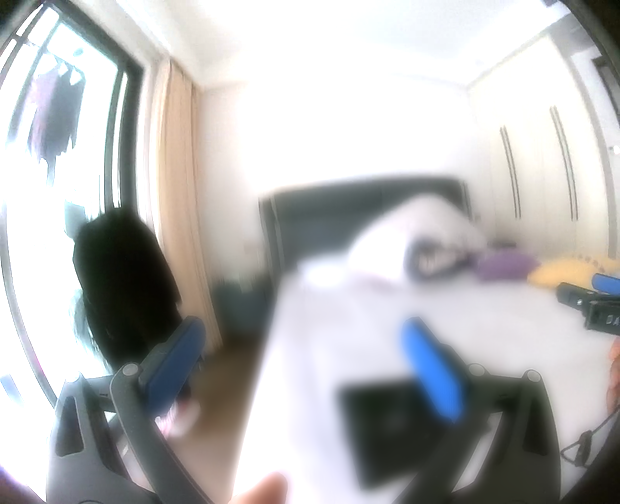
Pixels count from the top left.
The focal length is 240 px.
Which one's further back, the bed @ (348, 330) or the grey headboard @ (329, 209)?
the grey headboard

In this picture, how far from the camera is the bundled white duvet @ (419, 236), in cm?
~101 cm

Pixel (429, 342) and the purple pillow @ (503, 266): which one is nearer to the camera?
pixel (429, 342)

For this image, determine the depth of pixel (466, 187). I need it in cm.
~218 cm

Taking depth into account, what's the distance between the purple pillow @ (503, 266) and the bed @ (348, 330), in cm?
~85 cm

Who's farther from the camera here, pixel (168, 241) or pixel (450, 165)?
pixel (450, 165)

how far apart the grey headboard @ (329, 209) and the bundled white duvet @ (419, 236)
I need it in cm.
~114 cm

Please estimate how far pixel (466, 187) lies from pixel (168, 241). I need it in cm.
~288 cm

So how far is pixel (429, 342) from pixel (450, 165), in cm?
~283 cm

